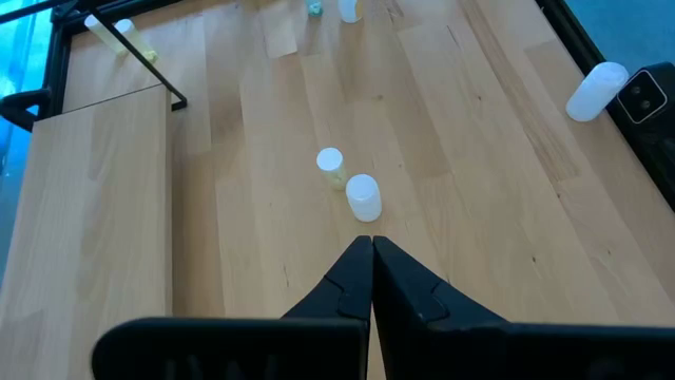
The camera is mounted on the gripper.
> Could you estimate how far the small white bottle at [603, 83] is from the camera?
Close to 33.7 cm.
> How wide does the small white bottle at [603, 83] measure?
My estimate is 3.4 cm.
